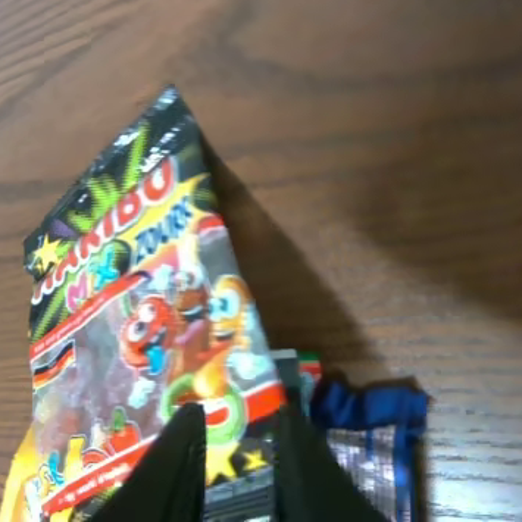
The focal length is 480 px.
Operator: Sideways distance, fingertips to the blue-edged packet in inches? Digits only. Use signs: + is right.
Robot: +1.7
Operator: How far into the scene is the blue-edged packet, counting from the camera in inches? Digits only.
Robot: 6.0
